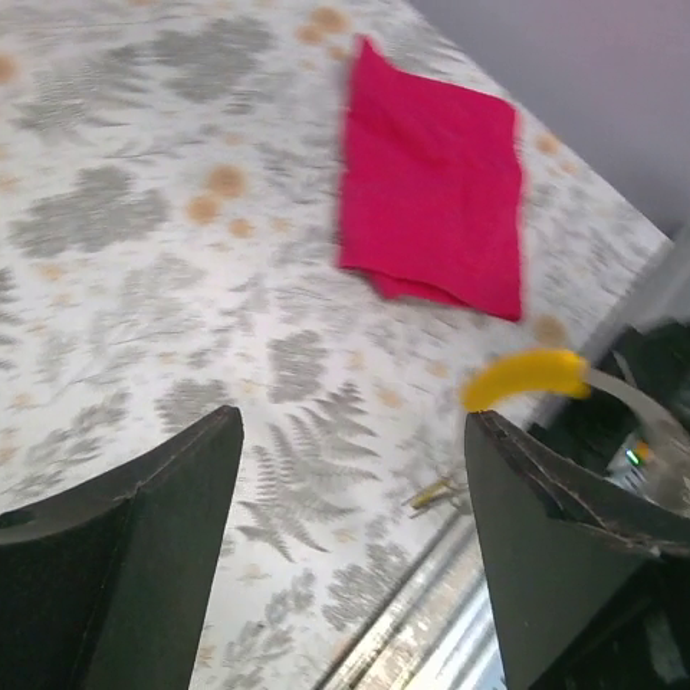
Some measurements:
| lateral correction for the yellow strip located at (538, 365) | right |
| forward distance from the fingertips along the tool axis to the yellow strip located at (538, 365) | 0.056 m |
